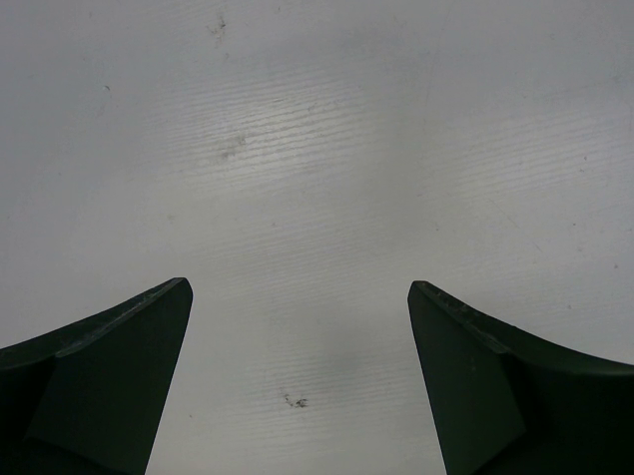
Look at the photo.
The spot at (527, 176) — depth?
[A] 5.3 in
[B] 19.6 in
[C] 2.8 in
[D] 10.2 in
D
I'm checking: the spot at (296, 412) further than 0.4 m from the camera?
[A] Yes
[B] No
B
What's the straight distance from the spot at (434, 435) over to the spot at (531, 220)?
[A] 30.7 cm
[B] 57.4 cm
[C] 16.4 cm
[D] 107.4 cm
C
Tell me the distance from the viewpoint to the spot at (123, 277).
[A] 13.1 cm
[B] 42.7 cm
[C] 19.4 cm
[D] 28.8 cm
D
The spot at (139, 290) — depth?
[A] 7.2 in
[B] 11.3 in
B
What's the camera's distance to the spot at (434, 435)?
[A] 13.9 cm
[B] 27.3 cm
B
